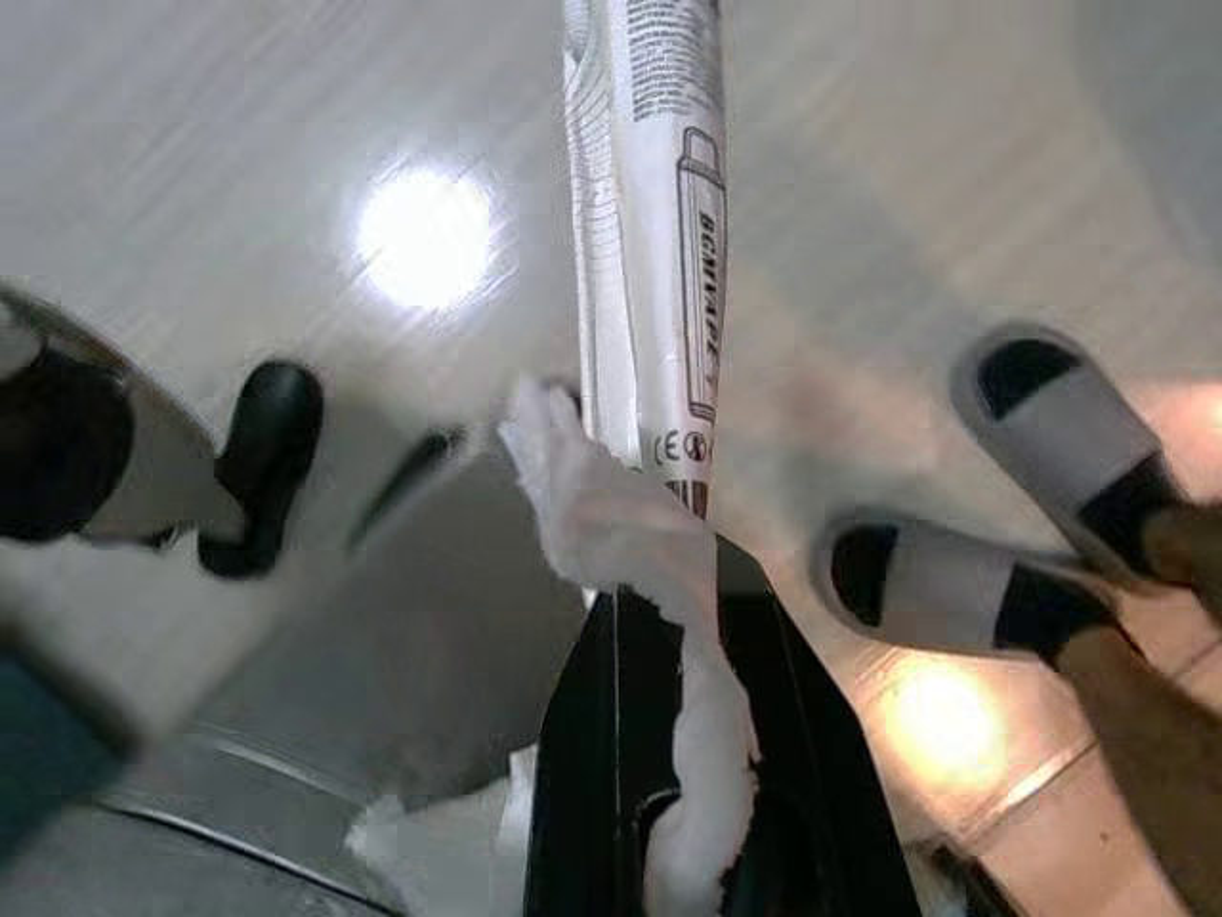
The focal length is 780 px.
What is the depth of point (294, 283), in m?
0.634
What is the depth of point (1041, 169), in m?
0.587
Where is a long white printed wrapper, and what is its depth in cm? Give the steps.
Pixel: (642, 58)
Edge pixels: (578, 260), (723, 257)
Size in the image = √((723 - 578)² + (260 - 257)²) = 145 px
True size ≈ 2.5 cm
Distance = focal length × true size / size in the image = 780 × 2.5 / 145 = 13.4 cm
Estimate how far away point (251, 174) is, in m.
0.634
